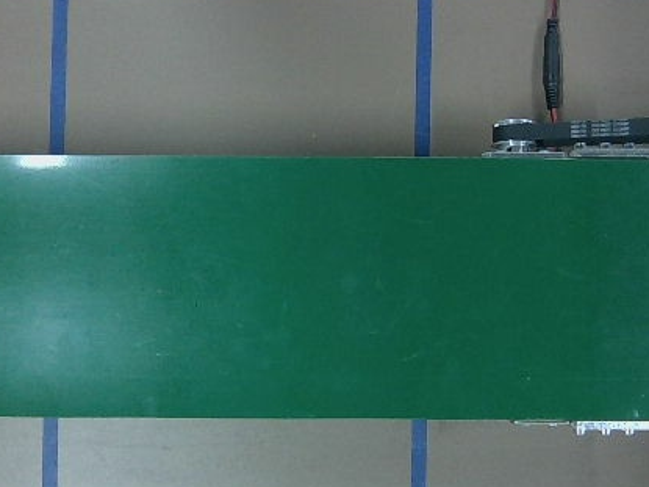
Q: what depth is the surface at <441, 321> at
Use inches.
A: 16.0 in
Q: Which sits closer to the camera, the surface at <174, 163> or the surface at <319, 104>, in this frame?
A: The surface at <174, 163>
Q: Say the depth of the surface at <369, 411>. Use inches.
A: 15.9 in
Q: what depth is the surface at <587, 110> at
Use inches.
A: 18.6 in
